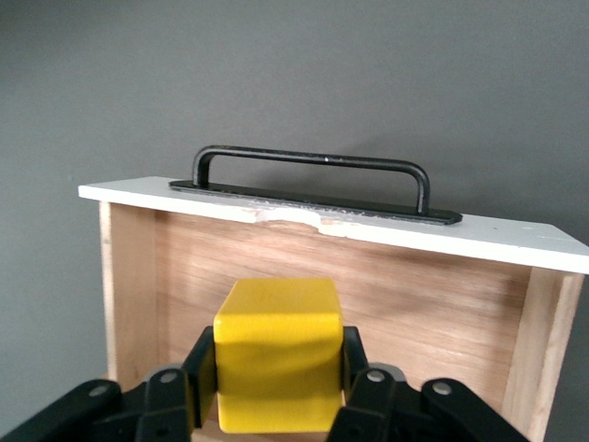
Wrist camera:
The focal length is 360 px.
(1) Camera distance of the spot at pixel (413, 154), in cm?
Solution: 35 centimeters
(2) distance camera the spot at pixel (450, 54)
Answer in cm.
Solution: 32 centimeters
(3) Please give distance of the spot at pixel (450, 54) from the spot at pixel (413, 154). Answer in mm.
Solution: 91 millimeters
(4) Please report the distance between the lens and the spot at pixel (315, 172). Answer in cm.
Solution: 38 centimeters
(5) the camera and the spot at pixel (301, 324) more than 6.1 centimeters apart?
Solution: yes
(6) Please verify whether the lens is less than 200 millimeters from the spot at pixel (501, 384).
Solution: no
